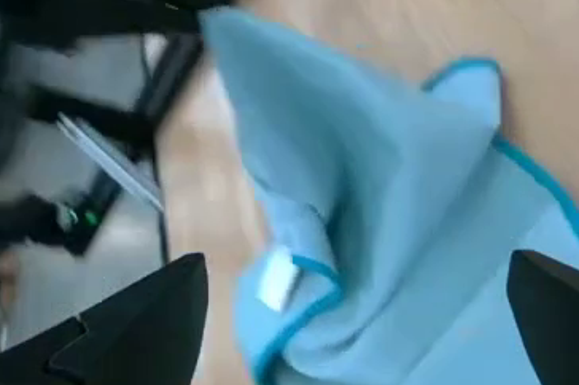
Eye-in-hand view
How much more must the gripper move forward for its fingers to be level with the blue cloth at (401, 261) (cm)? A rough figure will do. 13 centimetres
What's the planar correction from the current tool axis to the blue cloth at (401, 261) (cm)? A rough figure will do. Right: 4 centimetres, down: 7 centimetres
